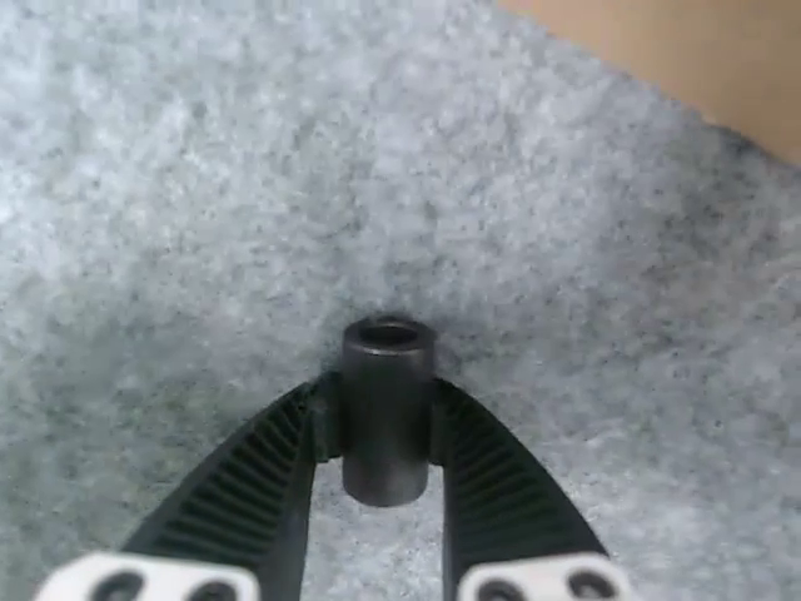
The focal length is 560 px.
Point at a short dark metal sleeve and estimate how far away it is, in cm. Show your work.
Location: (388, 351)
Opposite edges: (388, 317), (388, 506)
Apparent size = 506 - 317 = 189 px
Actual size: about 3.7 cm
Distance = focal length * actual size / apparent size = 560 * 3.7 / 189 = 11.0 cm
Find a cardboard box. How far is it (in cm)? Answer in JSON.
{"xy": [724, 56], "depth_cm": 10.1}
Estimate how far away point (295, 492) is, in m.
0.094
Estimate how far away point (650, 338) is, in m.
0.118
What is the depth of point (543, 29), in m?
0.100
